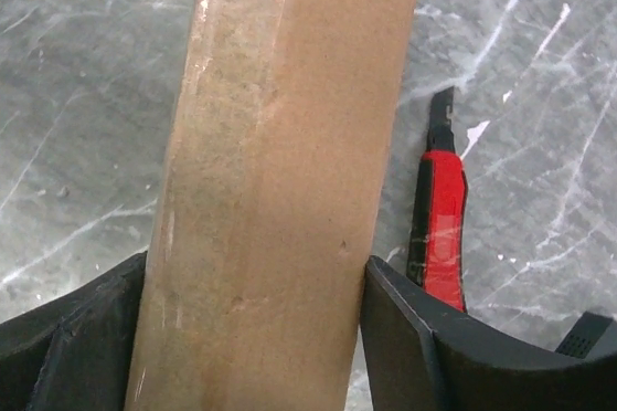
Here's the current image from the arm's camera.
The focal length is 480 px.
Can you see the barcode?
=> no
